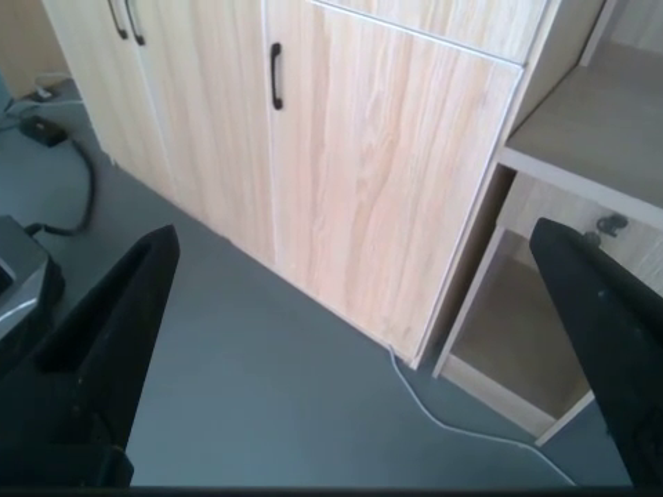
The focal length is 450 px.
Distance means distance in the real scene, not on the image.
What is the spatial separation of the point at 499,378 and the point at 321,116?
2.250ft

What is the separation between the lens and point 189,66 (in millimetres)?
936

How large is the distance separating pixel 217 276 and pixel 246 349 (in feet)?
0.803

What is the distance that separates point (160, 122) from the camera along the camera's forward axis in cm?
112.4

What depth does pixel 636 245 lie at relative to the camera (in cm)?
63.1

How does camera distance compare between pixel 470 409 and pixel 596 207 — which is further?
pixel 470 409

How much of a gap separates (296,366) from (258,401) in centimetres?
12.2

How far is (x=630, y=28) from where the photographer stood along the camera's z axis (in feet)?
2.780

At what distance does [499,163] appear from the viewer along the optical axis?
0.667 metres

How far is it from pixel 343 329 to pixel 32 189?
1.102 m

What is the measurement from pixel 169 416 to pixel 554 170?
0.915 metres

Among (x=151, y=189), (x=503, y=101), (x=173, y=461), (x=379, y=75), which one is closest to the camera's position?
(x=503, y=101)

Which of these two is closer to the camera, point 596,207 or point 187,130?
point 596,207

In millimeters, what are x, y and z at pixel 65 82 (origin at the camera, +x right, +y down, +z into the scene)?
(-1048, -656, 1759)

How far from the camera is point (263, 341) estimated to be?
1154mm

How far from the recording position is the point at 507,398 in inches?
40.56

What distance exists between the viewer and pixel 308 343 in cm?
116.0

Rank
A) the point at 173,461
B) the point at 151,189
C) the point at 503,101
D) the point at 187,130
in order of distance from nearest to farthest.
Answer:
the point at 503,101, the point at 173,461, the point at 187,130, the point at 151,189

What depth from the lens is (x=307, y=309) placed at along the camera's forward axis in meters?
1.223

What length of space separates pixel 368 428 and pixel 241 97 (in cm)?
76.6

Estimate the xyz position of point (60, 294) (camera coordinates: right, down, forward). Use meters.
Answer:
(-0.643, 0.110, 1.050)

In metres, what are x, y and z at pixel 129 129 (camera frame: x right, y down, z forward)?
(-0.558, -0.329, 1.239)
